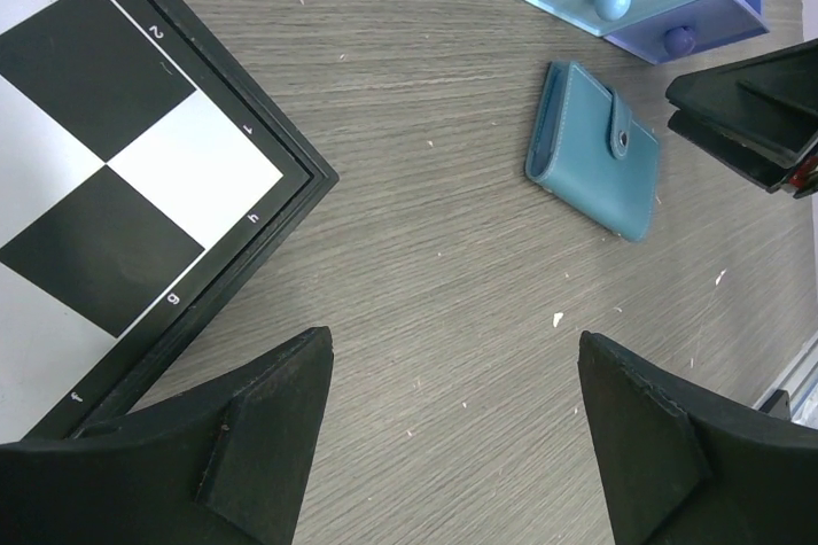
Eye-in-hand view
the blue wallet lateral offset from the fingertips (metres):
right 0.079
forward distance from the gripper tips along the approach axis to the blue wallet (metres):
0.153
